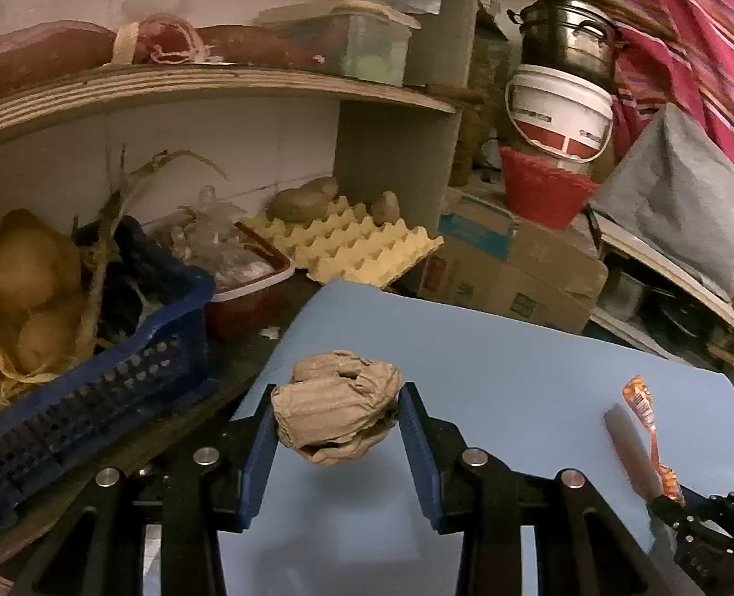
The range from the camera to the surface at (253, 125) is 51.0 cm.
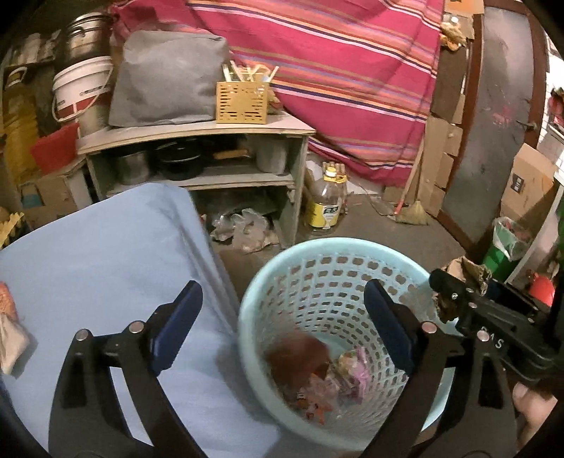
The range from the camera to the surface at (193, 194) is 88.3 cm.
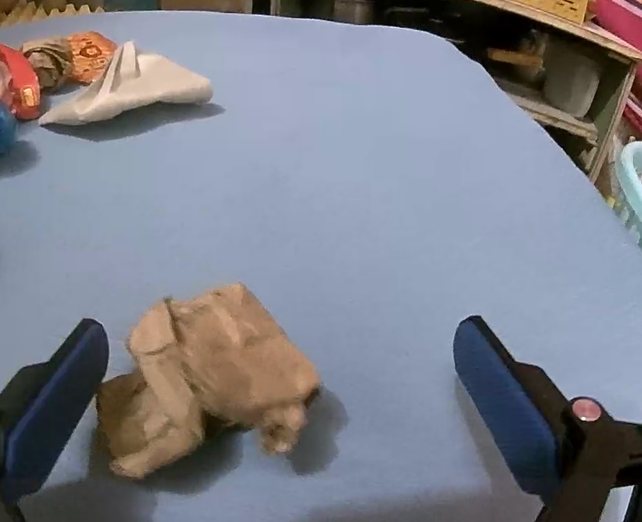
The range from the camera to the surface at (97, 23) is 39.1 cm.
